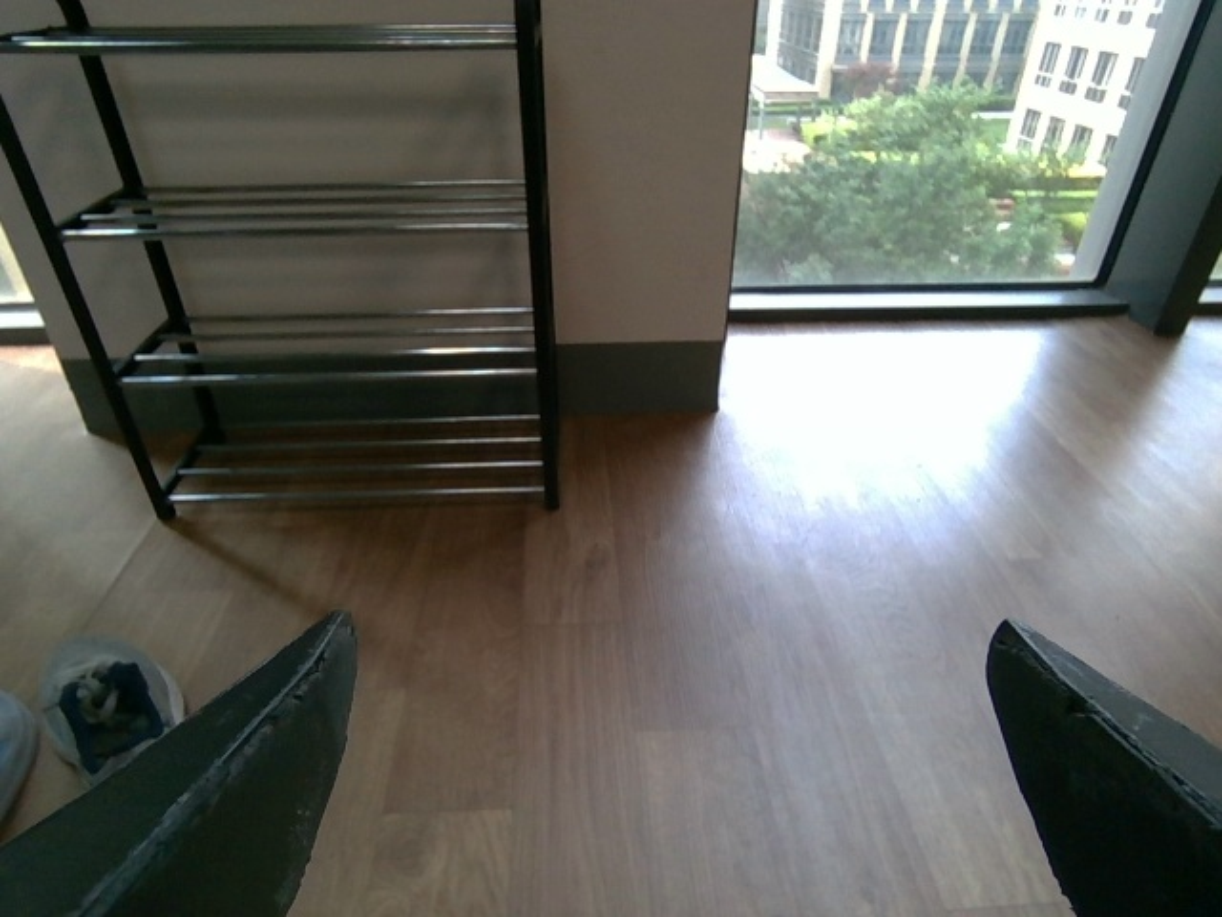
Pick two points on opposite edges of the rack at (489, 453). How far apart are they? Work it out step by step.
Real size ≈ 51.9 cm
Edge pixels: (50, 261), (548, 246)
Apparent size = √((548 - 50)² + (261 - 246)²) = 498 px
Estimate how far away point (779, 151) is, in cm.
140.4
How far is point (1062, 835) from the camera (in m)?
0.084
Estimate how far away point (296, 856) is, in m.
0.084
